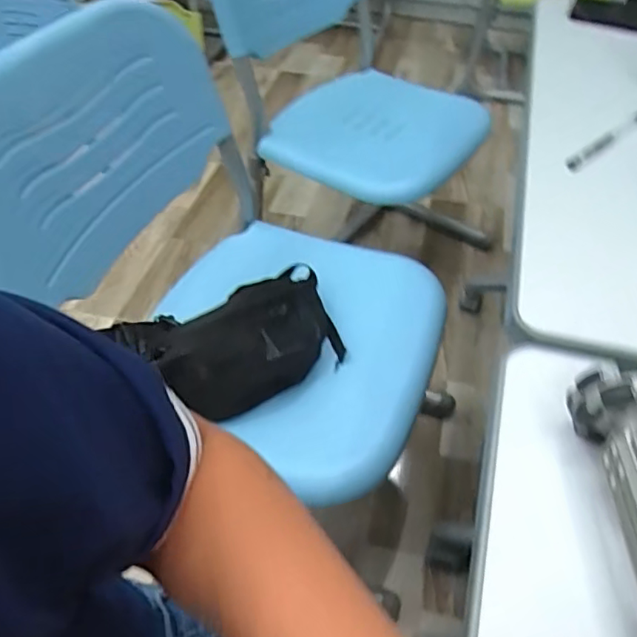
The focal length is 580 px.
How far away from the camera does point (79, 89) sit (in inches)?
24.25

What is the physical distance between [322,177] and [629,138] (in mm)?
560

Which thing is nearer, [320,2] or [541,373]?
[541,373]

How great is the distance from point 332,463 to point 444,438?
0.441m

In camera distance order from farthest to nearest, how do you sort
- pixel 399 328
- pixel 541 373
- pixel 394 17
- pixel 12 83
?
1. pixel 394 17
2. pixel 399 328
3. pixel 12 83
4. pixel 541 373

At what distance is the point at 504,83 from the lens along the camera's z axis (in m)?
1.584

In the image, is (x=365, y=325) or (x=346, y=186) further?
(x=346, y=186)

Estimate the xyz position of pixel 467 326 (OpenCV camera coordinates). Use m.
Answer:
(0.313, 0.017, 1.183)

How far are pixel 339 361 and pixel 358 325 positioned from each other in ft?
0.204

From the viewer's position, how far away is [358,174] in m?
0.968

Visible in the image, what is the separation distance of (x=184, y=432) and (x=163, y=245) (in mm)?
1146

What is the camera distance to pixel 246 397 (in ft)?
2.231

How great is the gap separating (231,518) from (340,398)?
41.1 centimetres

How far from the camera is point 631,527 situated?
0.281m

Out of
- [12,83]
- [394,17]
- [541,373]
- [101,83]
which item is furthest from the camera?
[394,17]

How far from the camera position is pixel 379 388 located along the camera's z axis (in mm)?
716

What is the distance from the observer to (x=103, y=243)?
2.265 feet

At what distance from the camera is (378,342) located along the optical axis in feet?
2.468

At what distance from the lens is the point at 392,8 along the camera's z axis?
1890mm

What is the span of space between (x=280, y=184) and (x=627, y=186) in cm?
103.6

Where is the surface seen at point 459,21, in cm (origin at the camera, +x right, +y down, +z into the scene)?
(47.4, -100.2, 189.7)

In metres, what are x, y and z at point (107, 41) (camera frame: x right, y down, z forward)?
(-0.224, -0.295, 0.627)

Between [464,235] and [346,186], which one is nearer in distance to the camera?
[346,186]
